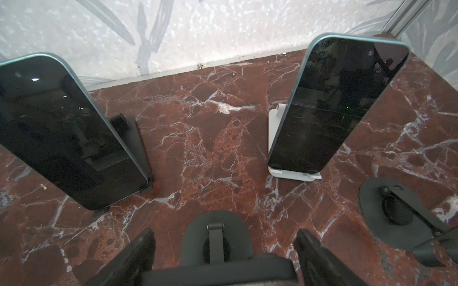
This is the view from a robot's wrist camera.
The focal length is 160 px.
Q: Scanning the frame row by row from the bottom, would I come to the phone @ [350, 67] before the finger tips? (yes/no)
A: No
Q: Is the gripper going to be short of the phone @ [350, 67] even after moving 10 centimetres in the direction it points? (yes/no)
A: No
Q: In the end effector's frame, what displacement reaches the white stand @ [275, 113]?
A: 9.0 centimetres right, then 1.0 centimetres up, then 19.6 centimetres forward
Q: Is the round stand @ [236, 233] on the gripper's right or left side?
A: Right
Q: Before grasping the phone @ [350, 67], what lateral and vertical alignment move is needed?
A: 10.1 centimetres right, then 8.1 centimetres up
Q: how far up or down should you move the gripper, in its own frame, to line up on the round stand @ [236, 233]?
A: 9.3 centimetres down
